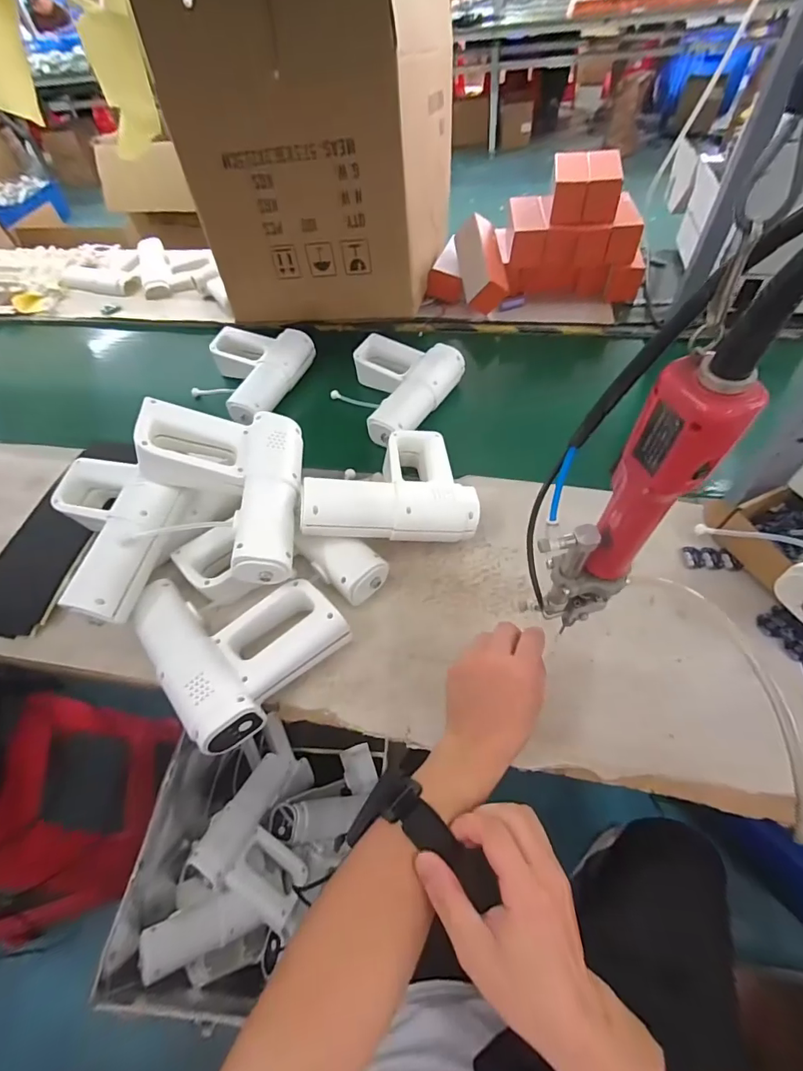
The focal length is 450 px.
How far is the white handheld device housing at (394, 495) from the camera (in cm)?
57.3
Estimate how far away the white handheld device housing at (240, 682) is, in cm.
51.1
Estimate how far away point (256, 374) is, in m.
0.788
